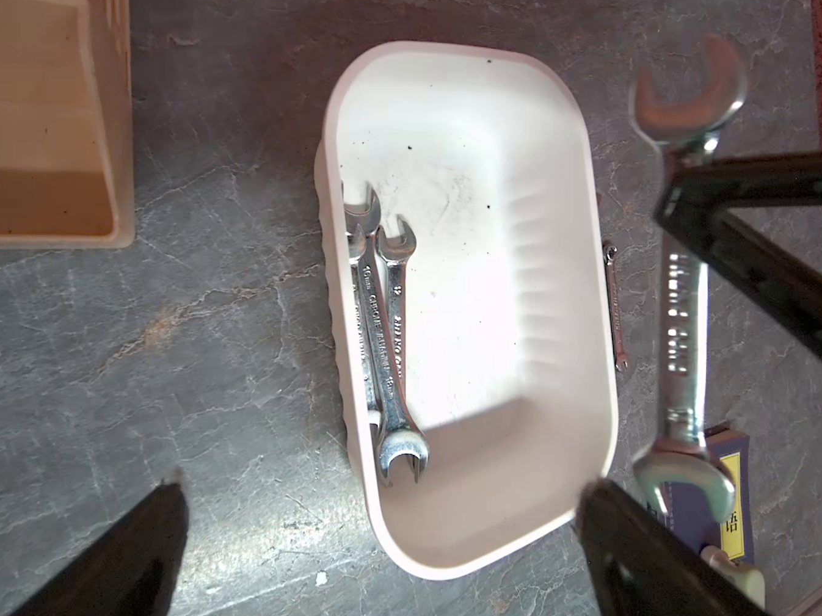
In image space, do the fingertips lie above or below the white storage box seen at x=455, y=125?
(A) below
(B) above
A
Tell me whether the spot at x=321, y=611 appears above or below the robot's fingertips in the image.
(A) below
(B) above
A
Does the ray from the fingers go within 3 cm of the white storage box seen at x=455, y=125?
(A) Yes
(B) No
B
